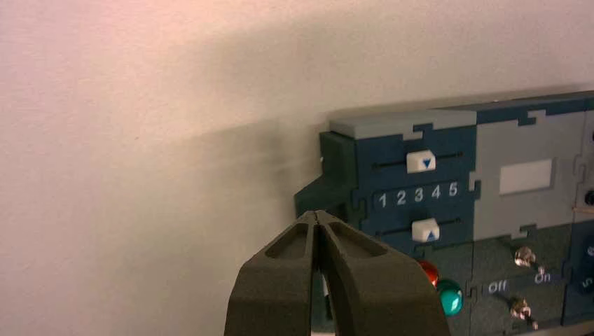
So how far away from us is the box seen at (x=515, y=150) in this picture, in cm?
Around 24.5 cm.
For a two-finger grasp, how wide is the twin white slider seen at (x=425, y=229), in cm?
Roughly 2.0 cm.
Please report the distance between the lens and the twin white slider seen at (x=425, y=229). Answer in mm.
230 mm or so.
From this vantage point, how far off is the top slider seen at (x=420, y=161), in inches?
I'd say 8.5 in.
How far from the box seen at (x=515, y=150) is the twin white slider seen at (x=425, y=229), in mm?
About 102 mm apart.
